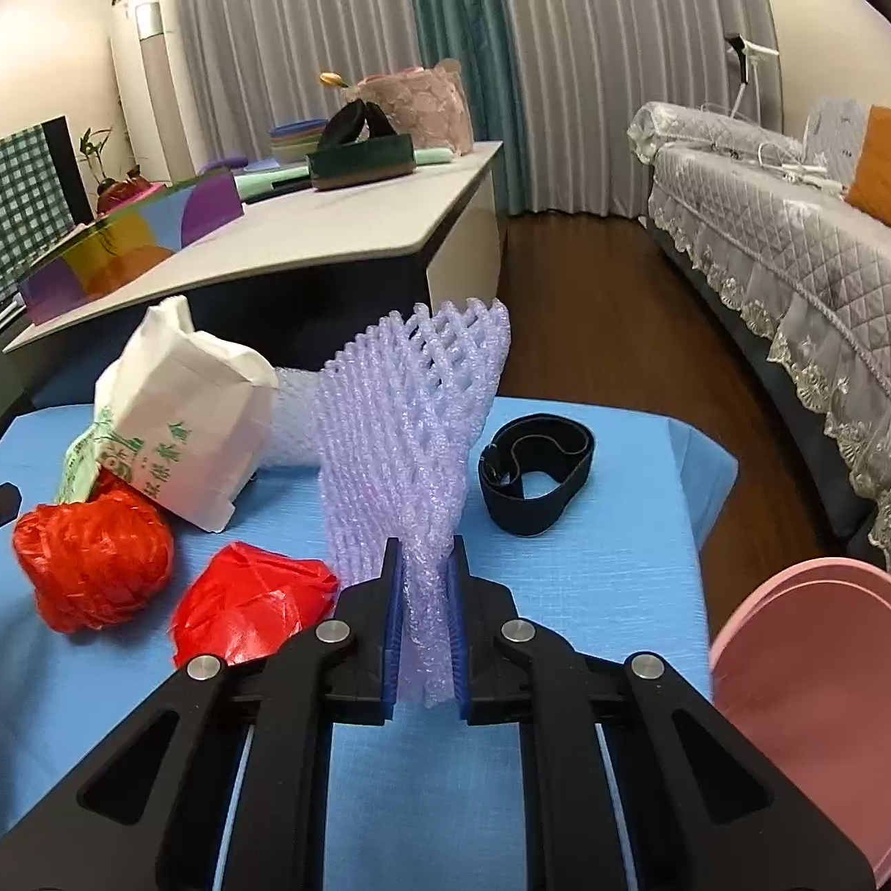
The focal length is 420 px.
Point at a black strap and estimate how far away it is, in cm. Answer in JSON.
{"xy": [551, 443], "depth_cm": 19.2}
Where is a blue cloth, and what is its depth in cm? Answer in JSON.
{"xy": [425, 793], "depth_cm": 11.1}
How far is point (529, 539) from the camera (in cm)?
18.3
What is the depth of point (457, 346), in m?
0.139
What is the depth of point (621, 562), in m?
0.166
